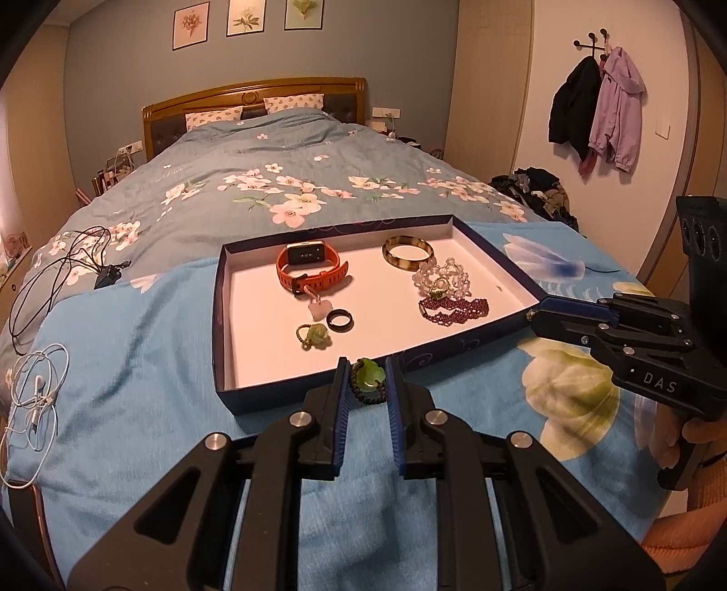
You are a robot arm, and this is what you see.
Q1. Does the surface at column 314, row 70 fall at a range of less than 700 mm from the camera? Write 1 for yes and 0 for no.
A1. 0

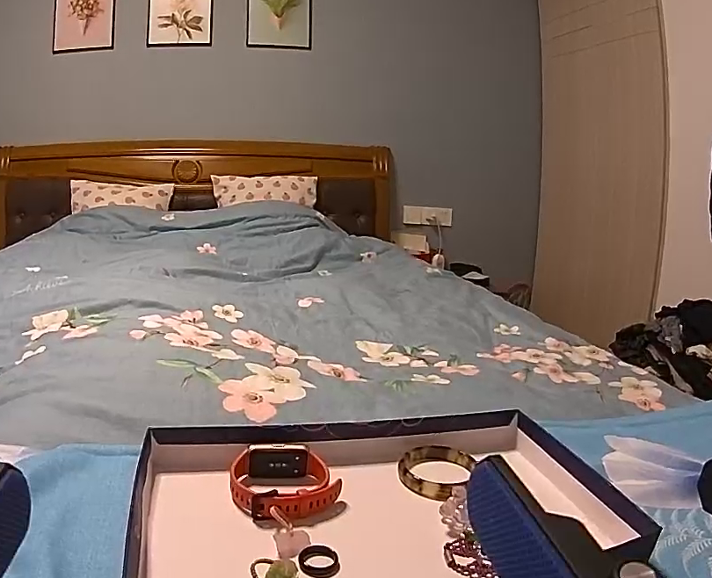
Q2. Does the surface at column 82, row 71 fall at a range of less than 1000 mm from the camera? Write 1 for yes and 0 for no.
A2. 0

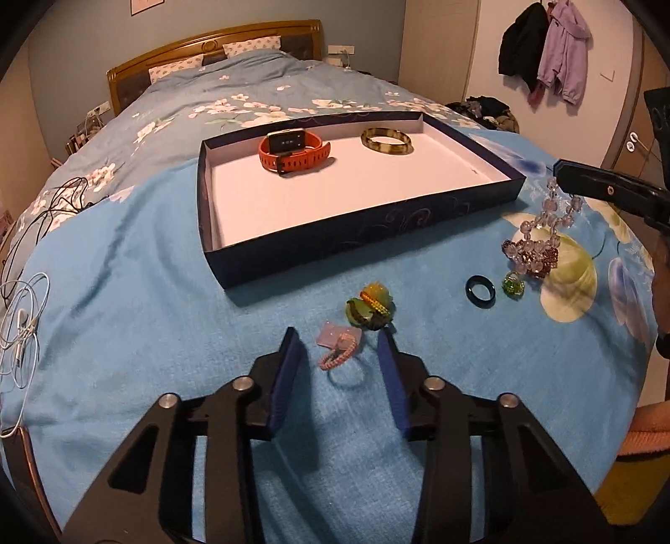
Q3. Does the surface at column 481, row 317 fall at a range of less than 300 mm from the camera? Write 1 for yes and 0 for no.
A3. 1

